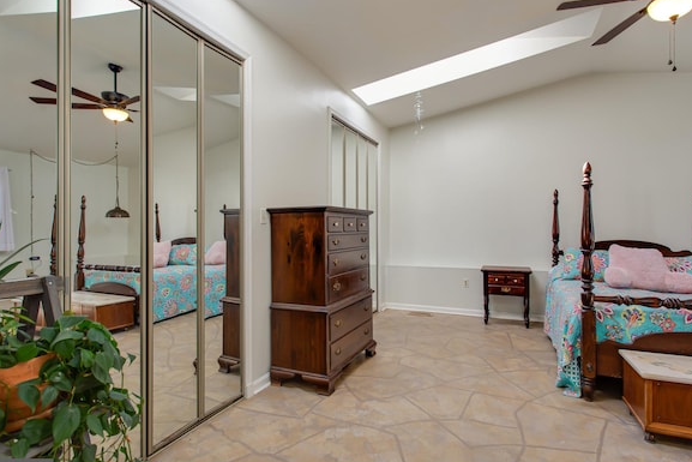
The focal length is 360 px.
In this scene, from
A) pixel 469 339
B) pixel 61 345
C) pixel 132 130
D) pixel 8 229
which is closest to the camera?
pixel 61 345

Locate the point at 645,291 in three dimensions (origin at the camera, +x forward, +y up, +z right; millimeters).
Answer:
(3126, -527, 2635)

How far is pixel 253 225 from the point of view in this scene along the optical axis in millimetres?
2499

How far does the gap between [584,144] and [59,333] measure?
503 cm

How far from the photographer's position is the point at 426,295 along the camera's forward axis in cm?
494

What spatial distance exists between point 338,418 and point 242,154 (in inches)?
69.6

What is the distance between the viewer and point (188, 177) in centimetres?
209

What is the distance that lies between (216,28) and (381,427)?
8.35 feet

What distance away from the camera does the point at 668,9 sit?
202cm

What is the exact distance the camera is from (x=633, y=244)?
3.91 meters

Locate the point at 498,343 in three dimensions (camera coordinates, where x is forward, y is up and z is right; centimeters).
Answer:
(357, -112, 152)

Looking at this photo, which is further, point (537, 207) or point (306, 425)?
point (537, 207)

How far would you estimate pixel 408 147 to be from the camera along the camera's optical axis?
16.8 ft

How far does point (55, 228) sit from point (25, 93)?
1.73 ft

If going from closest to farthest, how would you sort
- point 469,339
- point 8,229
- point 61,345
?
point 61,345 < point 8,229 < point 469,339

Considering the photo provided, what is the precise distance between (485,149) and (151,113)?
13.1 ft

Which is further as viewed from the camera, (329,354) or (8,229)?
(329,354)

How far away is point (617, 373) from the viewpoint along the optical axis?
237 centimetres

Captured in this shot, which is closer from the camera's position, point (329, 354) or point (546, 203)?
point (329, 354)

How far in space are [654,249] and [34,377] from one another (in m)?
4.95

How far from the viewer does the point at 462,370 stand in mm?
2928

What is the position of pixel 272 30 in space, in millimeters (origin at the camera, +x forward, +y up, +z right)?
(2667, 1467, -532)

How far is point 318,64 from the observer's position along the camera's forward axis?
10.6ft
